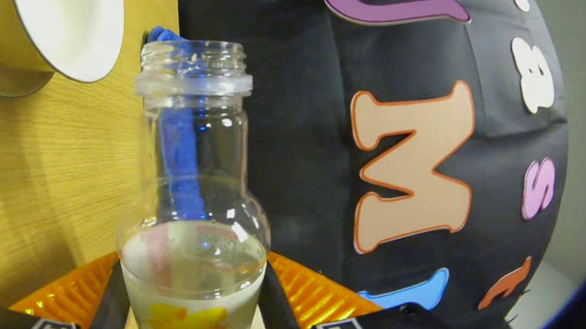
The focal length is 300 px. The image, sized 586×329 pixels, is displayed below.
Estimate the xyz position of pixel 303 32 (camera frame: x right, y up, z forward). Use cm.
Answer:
(3.7, 30.3, 55.6)

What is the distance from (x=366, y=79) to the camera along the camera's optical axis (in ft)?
1.90

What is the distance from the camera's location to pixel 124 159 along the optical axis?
0.26 m

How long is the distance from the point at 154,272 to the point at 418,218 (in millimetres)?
645

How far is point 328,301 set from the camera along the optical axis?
10.7 cm

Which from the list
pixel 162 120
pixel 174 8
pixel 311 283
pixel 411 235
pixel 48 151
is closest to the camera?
pixel 162 120

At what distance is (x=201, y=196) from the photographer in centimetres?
9.7

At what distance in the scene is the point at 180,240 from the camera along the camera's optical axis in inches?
3.71

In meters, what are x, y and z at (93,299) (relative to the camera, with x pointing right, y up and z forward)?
(-0.069, -0.064, 0.083)

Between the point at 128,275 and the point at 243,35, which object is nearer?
the point at 128,275

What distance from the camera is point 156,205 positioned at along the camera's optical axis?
0.09 metres

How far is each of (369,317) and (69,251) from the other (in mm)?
196

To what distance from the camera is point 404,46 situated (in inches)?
22.82

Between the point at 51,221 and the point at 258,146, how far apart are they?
45.5 centimetres

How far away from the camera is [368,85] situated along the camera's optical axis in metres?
0.58

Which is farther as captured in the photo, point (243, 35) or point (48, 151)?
point (243, 35)

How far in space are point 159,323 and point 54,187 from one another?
0.425 feet
